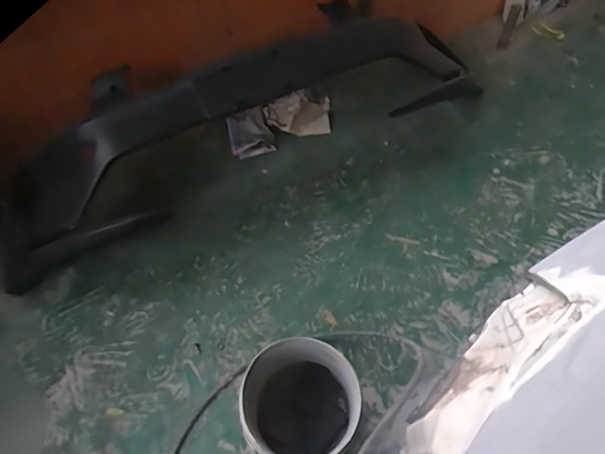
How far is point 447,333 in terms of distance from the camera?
136.1 centimetres

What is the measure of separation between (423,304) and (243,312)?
0.605m

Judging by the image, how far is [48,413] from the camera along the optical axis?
127.4 cm

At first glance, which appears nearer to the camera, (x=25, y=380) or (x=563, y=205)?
(x=25, y=380)

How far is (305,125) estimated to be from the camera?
5.971 ft

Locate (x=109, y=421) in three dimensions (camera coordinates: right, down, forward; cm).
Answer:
(-57.1, 57.8, 125.9)

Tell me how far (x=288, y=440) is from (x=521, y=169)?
134.7 centimetres

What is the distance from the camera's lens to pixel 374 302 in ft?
4.656

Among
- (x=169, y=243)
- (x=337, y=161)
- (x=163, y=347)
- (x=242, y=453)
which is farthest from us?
(x=337, y=161)

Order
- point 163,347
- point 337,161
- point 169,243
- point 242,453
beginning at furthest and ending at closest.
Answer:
point 337,161, point 169,243, point 163,347, point 242,453

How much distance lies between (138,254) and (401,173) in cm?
103.8

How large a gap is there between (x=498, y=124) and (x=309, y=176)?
35.33 inches

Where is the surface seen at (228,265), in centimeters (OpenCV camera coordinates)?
(-26.3, 13.7, 151.1)

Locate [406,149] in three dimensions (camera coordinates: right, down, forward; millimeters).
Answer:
(437, -323, 1766)

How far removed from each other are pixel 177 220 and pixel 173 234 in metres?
0.065

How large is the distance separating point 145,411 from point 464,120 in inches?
65.44

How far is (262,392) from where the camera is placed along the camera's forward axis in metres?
1.150

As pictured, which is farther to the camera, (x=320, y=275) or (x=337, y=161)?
(x=337, y=161)

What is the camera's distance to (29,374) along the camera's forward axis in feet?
4.320

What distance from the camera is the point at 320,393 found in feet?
3.763

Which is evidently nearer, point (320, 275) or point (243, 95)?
point (243, 95)

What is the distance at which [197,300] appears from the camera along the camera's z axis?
4.719ft

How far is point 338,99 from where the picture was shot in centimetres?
183.5
